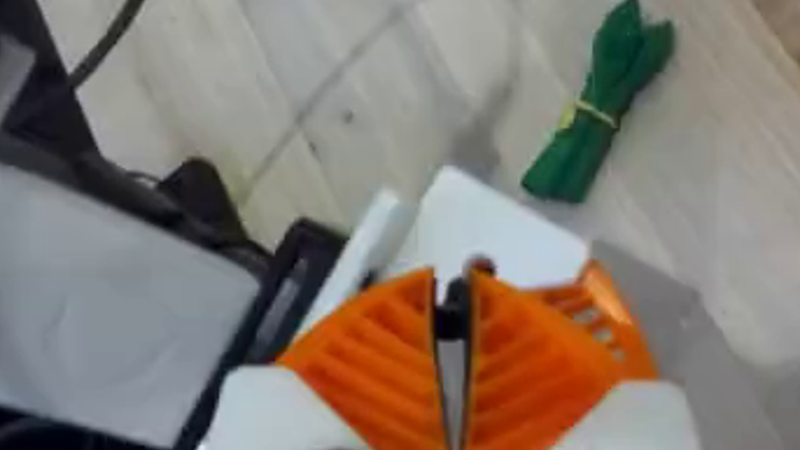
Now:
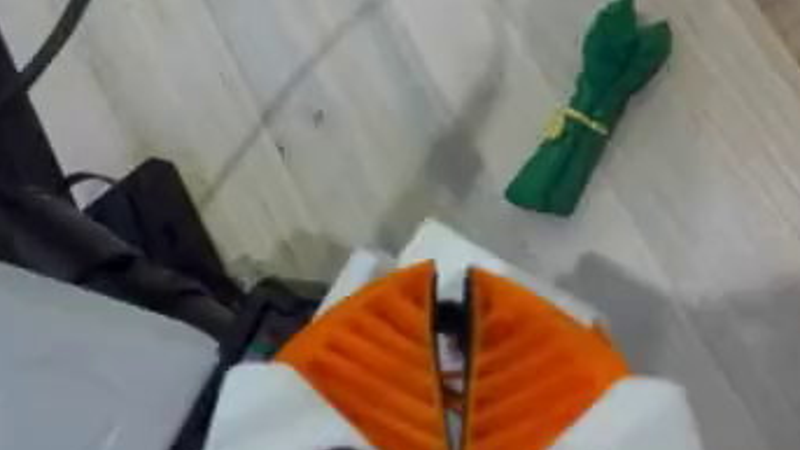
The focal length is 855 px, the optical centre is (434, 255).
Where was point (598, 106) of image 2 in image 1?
[606, 99]
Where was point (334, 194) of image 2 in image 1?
[362, 188]
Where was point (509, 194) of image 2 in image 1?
[524, 183]
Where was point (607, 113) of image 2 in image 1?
[615, 106]
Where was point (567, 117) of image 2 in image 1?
[578, 110]
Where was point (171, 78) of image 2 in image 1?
[212, 83]
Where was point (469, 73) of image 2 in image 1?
[488, 73]
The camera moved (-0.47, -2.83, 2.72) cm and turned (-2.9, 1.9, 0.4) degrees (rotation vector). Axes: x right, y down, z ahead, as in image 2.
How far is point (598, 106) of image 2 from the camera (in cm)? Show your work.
Match in image 1: (606, 99)
Lens distortion: small
Corrected for the turn = (606, 99) rotated by (2.9, -1.9, -0.4) degrees = (577, 54)
Parallax in y = 54 - 106 = -52 px
Pixels from centre = 54 - 255 = -201 px
Depth = (focal length · move down - pixels from centre · move ahead) / parallax = (855 · (-2.83) - (-201) · 2.72) / (-52) = (-2419.65 - (-546.72)) / (-52) = -1872.93 / (-52) = 36.0 cm
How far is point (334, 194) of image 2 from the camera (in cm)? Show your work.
Match in image 1: (362, 188)
Lens distortion: small
Corrected for the turn = (362, 188) rotated by (2.9, -1.9, -0.4) degrees = (332, 145)
Parallax in y = 145 - 194 = -49 px
Pixels from centre = 145 - 255 = -110 px
Depth = (focal length · move down - pixels from centre · move ahead) / parallax = (855 · (-2.83) - (-110) · 2.72) / (-49) = (-2419.65 - (-299.2)) / (-49) = -2120.45 / (-49) = 43.3 cm
